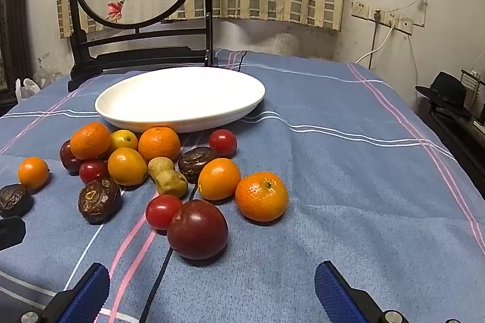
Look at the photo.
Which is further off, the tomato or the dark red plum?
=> the tomato
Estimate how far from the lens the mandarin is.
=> Looks like 19.4 centimeters.
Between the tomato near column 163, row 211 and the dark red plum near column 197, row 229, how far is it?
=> It's about 4.2 centimeters.
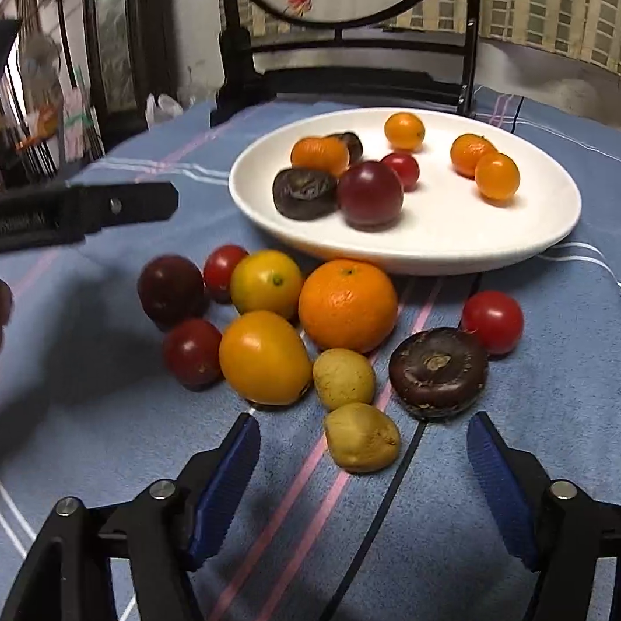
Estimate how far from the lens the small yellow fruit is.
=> Looks like 11.9 centimeters.
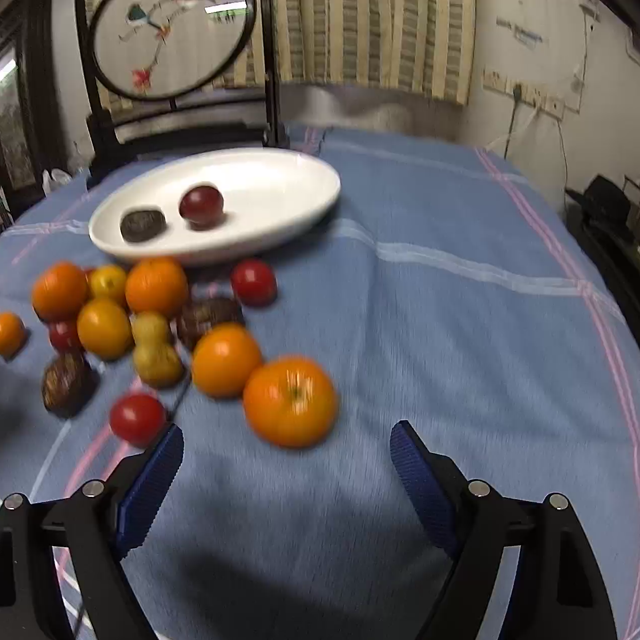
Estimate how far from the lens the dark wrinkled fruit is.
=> Looks like 25.0 centimeters.
